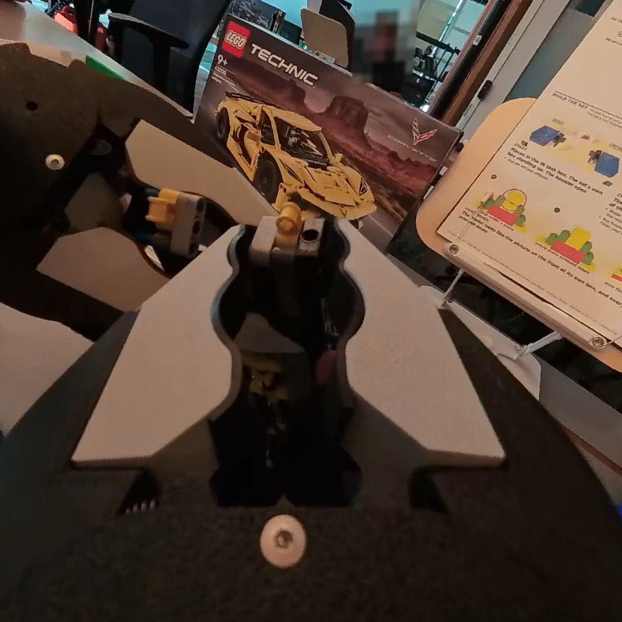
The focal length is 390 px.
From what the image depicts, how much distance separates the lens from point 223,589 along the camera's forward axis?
49mm

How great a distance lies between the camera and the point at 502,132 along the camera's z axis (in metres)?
0.52

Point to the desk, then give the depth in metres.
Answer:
[35,360], 0.309 metres

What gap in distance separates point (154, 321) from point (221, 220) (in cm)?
7.8

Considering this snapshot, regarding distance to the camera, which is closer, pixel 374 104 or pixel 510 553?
pixel 510 553

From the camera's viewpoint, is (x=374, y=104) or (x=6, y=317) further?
(x=374, y=104)

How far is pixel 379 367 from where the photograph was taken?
82mm

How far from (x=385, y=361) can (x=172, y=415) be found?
0.04 meters

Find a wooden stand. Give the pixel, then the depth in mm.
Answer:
(482,131), 531 mm

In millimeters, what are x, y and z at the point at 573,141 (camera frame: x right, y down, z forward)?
(331, -219, 497)

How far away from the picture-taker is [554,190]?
50.4 centimetres

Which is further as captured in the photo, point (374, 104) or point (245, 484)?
point (374, 104)

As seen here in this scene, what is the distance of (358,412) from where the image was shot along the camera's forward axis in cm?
7.3

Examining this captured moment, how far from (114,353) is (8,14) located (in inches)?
54.12

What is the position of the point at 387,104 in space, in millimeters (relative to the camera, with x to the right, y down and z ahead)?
(100, -274, 497)

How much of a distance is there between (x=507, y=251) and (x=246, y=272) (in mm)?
478

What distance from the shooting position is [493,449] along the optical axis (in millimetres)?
68

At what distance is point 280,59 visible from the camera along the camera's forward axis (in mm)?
527

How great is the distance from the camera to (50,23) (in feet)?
3.36

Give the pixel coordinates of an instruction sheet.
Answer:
[613,167]
